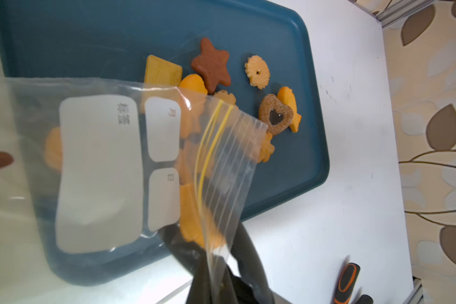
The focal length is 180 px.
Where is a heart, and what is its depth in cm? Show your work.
Pixel: (275, 113)
Edge pixels: (260, 104), (288, 126)
Apparent size = sqrt((288 - 260)^2 + (126 - 104)^2) = 36 px
Physical size ≈ 4.6 cm
Depth = focal length * physical size / apparent size = 180 * 4.6 / 36 = 23.0 cm
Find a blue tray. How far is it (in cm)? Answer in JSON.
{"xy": [57, 37], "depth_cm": 14.8}
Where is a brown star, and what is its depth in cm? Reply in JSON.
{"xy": [210, 64], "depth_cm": 19.4}
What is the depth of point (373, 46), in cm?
46.2
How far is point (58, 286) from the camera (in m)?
0.140
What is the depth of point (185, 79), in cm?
18.1
